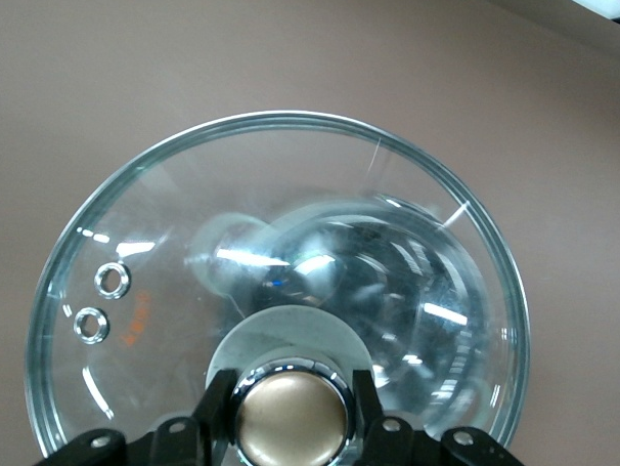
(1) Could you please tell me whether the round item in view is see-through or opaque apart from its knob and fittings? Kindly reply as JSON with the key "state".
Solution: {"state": "see-through"}
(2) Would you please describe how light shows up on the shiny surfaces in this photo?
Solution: Bright white reflections and glare appear in several places on the shiny surfaces.
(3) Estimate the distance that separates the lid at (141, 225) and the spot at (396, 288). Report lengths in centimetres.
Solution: 13.8 cm.
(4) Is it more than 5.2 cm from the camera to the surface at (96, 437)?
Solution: Yes.
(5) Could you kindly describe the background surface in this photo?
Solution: The background is a plain, smooth-looking surface in a brownish-beige colour.
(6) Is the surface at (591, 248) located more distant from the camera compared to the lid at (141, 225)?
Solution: Yes.
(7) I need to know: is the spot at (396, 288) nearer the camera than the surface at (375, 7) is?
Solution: Yes.
